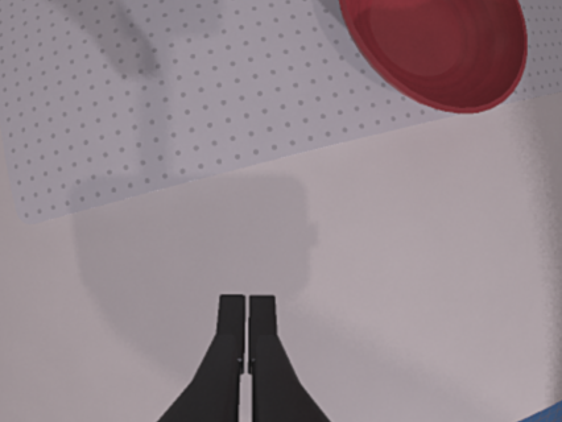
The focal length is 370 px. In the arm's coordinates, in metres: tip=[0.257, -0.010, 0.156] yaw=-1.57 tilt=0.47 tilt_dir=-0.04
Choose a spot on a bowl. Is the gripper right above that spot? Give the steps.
Bowl: pixel (436, 25)
Where the gripper would land: (245, 265)
Error right in the image ≈ 0.107 m
Error up in the image ≈ 0.136 m
Image right, in the arm's axes = (cos(yaw), sin(yaw)) = (cos(-1.57), sin(-1.57)) = (0.001, -1.000)
Image up, in the arm's axes = (-sin(yaw), cos(yaw)) = (1.000, 0.001)
Move = error right × image right + error up × image up = 0.107 × (0.001, -1.000) + 0.136 × (1.000, 0.001) = (0.136, -0.107) m
Goal = tip + move = (0.257, -0.010) + (0.136, -0.107) = (0.393, -0.117) m
Distance to move = √(0.136² + (-0.107)²) = 0.173 m
Lined up (within 0.02 m)? 0.173 ≥ 0.02, so no
